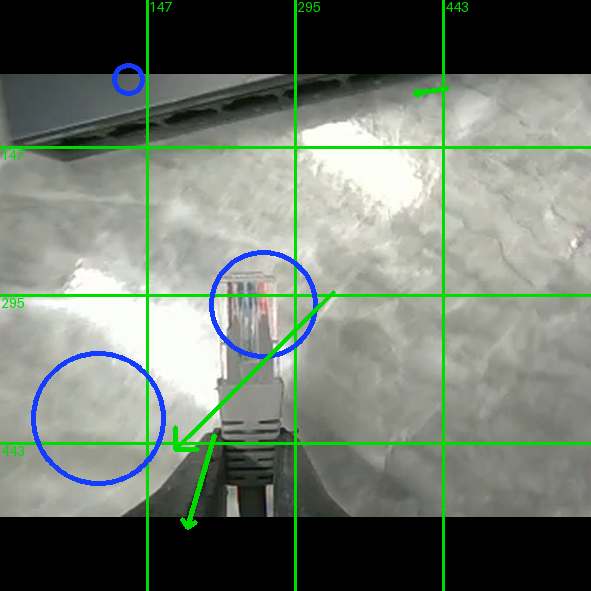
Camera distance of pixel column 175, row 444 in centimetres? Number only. 18.0
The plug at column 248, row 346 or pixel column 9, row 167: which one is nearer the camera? plug at column 248, row 346
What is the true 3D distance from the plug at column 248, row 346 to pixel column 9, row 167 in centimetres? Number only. 9.0
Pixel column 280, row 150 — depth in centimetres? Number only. 17.2
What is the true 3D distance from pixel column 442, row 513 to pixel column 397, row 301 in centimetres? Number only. 5.5
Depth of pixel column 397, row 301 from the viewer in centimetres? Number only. 16.8
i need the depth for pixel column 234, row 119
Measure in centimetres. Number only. 17.4
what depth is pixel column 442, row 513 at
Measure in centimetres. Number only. 16.7
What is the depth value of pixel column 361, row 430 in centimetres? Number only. 17.0
